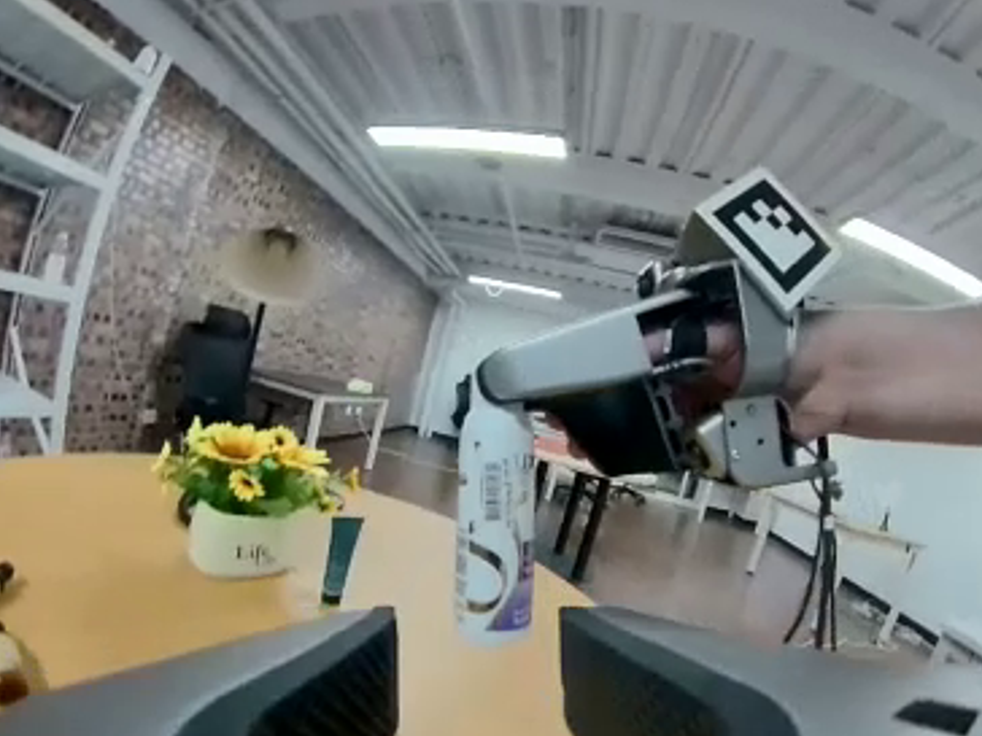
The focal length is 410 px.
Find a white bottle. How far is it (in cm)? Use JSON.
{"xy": [497, 502], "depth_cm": 17.5}
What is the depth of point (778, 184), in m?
0.166
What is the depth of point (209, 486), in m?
0.421
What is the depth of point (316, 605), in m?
0.421
